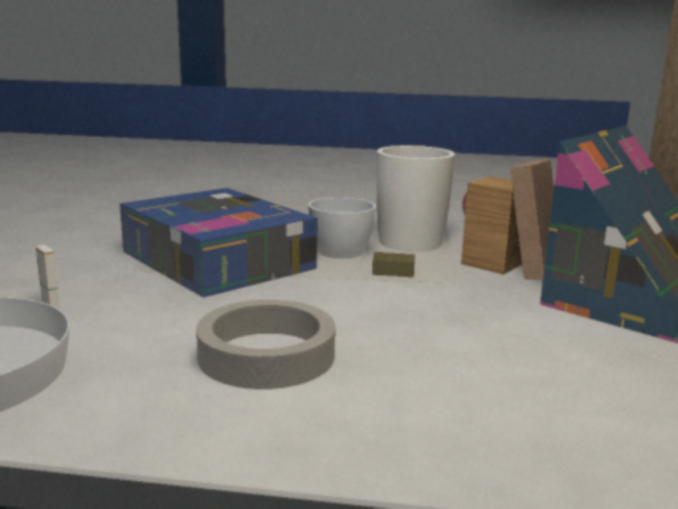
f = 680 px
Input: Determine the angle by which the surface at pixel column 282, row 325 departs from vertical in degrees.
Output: 0°.
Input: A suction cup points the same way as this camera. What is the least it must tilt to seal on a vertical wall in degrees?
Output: 18°.
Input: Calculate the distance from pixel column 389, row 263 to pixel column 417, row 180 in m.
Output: 0.103 meters.
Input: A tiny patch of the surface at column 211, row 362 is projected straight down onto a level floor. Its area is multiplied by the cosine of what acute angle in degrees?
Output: 90°.
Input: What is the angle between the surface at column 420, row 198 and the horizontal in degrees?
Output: 88°.
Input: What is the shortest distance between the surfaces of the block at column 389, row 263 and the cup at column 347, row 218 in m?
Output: 0.024 meters.
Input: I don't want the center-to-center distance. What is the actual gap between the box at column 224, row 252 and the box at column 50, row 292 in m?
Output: 0.105 meters.
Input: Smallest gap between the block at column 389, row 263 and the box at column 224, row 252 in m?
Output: 0.055 meters.
